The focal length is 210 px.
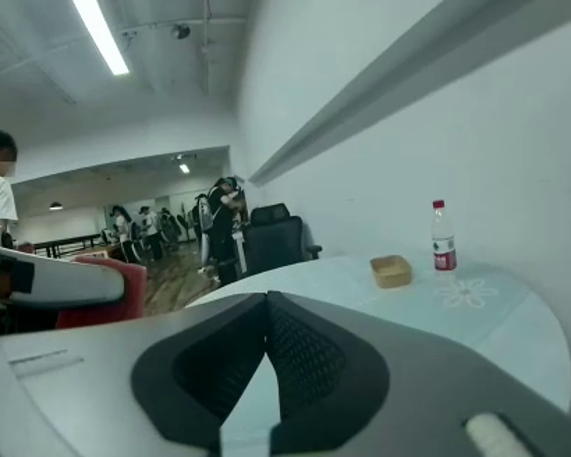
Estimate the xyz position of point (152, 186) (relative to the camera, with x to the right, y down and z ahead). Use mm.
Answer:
(-2976, -882, 4118)

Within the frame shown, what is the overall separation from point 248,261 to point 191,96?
2.96 meters

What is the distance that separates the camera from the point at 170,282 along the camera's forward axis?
3.35 meters

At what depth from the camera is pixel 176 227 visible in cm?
438.2

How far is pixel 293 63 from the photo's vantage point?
3.598 feet

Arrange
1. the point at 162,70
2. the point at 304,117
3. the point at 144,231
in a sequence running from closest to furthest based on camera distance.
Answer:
the point at 304,117
the point at 162,70
the point at 144,231

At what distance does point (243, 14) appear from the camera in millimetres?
1555

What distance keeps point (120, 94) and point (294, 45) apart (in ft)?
11.02

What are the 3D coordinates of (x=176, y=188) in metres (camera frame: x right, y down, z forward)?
(-2.459, -0.845, 4.306)

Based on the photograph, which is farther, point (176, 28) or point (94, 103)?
point (94, 103)

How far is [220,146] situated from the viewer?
10.300 ft

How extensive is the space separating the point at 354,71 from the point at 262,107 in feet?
4.48

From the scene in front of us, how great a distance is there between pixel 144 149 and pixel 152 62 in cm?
134.3

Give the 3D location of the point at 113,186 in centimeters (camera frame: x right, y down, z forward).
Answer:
(-386.3, -83.7, 380.6)

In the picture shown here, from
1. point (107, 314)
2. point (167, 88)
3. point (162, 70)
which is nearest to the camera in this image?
point (107, 314)

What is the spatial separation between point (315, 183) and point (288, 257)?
637mm

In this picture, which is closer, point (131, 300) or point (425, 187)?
point (131, 300)

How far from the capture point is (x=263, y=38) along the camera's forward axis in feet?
4.55

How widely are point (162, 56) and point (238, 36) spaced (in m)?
1.11

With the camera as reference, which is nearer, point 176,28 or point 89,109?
point 176,28

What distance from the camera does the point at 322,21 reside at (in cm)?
73.1

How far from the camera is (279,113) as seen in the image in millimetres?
1493

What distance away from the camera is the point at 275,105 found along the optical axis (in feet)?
5.02
